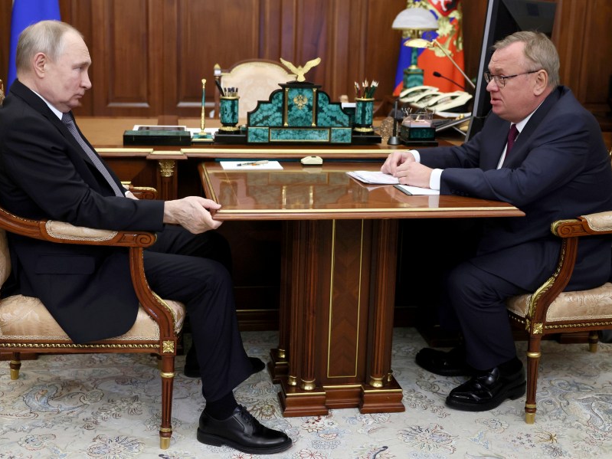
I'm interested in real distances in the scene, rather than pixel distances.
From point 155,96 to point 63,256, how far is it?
3.89 m

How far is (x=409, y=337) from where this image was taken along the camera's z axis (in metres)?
3.52

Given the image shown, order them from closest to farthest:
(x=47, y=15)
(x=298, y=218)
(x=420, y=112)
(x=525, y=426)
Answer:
(x=298, y=218) → (x=525, y=426) → (x=420, y=112) → (x=47, y=15)

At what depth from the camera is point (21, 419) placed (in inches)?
105

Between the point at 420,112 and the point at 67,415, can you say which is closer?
the point at 67,415

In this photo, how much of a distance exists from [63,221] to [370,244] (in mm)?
1022

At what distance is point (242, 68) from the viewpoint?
4846mm

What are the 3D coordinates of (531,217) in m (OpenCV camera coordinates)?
(0.79, -0.04, 2.78)

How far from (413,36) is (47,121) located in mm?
3442

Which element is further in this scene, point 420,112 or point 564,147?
point 420,112

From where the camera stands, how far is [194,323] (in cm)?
248

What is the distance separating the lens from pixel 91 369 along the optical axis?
10.1 ft

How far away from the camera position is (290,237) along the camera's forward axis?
275cm

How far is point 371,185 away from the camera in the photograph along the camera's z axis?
2.77 metres

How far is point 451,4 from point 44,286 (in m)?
4.43

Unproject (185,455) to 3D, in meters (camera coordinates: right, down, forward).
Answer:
(-0.38, 0.71, 2.46)

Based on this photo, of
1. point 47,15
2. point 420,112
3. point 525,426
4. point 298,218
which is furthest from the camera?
point 47,15

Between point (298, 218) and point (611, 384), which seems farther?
point (611, 384)

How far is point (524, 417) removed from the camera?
2797mm

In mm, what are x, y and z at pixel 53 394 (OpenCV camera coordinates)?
(-926, 603, 2857)

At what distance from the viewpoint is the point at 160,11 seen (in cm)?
592

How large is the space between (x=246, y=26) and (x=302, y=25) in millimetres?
436

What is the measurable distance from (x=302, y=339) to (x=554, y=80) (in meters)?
1.30
